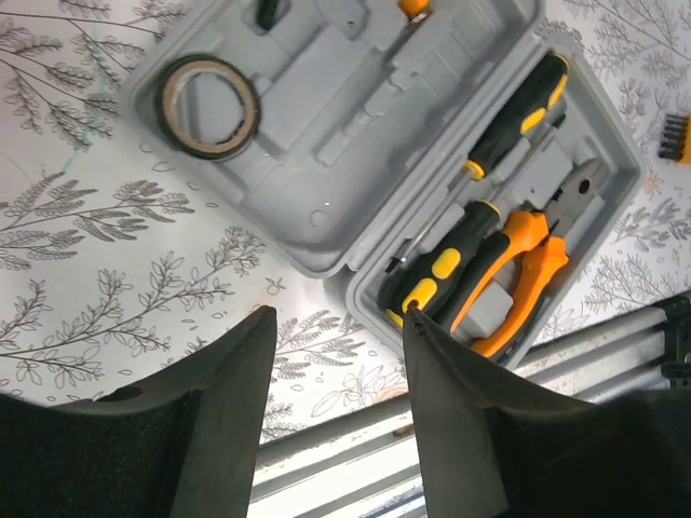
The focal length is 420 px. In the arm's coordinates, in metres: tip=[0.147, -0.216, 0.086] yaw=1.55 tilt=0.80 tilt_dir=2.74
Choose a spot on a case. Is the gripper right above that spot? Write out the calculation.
Case: at (373, 121)
Where the gripper would land: (285, 279)
Error right in the image ≈ 0.045 m
Error up in the image ≈ 0.082 m
Image right, in the arm's axes = (cos(yaw), sin(yaw)) = (cos(1.55), sin(1.55)) = (0.021, 1.000)
Image up, in the arm's axes = (-sin(yaw), cos(yaw)) = (-1.000, 0.021)
Move = error right * image right + error up * image up = 0.045 * (0.021, 1.000) + 0.082 * (-1.000, 0.021) = (-0.081, 0.047) m
Target = tip + move = (0.147, -0.216) + (-0.081, 0.047) = (0.066, -0.169) m
Length of the move = sqrt((-0.081)^2 + 0.047^2) = 0.094 m
Lined up (within 0.02 m)? 0.094 >= 0.02, so no
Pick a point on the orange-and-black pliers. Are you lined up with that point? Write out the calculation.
Orange-and-black pliers: at (531, 232)
Where the gripper would land: (285, 279)
Error right in the image ≈ 0.139 m
Error up in the image ≈ 0.024 m
Image right, in the arm's axes = (cos(yaw), sin(yaw)) = (cos(1.55), sin(1.55)) = (0.021, 1.000)
Image up, in the arm's axes = (-sin(yaw), cos(yaw)) = (-1.000, 0.021)
Move = error right * image right + error up * image up = 0.139 * (0.021, 1.000) + 0.024 * (-1.000, 0.021) = (-0.021, 0.140) m
Target = tip + move = (0.147, -0.216) + (-0.021, 0.140) = (0.126, -0.076) m
Length of the move = sqrt((-0.021)^2 + 0.140^2) = 0.142 m
Lined up (within 0.02 m)? 0.142 >= 0.02, so no
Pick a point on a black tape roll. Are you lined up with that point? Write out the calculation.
Black tape roll: at (184, 69)
Where the gripper would land: (285, 279)
Error right in the image ≈ -0.046 m
Error up in the image ≈ 0.097 m
Image right, in the arm's axes = (cos(yaw), sin(yaw)) = (cos(1.55), sin(1.55)) = (0.021, 1.000)
Image up, in the arm's axes = (-sin(yaw), cos(yaw)) = (-1.000, 0.021)
Move = error right * image right + error up * image up = -0.046 * (0.021, 1.000) + 0.097 * (-1.000, 0.021) = (-0.098, -0.044) m
Target = tip + move = (0.147, -0.216) + (-0.098, -0.044) = (0.049, -0.260) m
Length of the move = sqrt((-0.098)^2 + (-0.044)^2) = 0.107 m
Lined up (within 0.02 m)? 0.107 >= 0.02, so no
